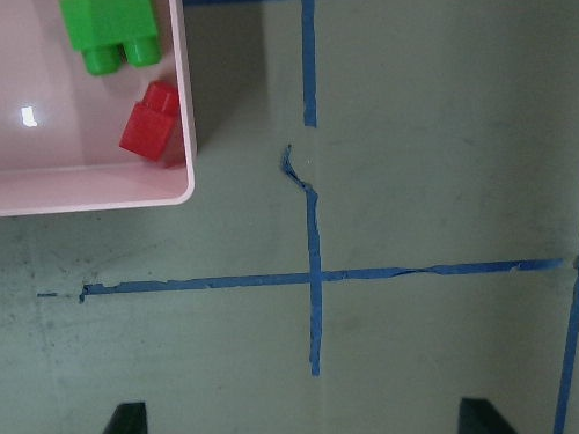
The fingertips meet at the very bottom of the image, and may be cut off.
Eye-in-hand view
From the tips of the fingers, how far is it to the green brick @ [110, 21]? about 321 millimeters
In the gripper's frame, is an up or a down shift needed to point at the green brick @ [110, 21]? up
